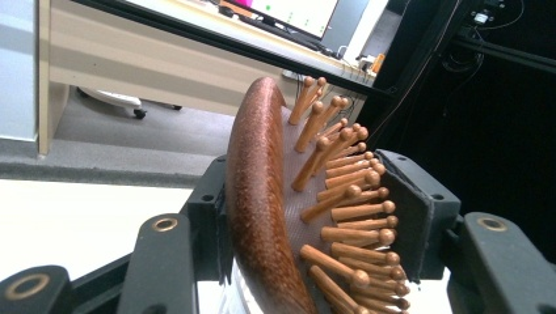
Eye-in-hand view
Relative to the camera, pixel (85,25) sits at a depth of 970 millimetres.
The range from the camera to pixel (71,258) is 218 millimetres.
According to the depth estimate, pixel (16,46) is 913 millimetres from the camera.
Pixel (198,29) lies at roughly 830 millimetres from the camera.
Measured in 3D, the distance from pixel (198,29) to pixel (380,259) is 891 millimetres.
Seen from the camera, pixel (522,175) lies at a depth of 1071 millimetres.
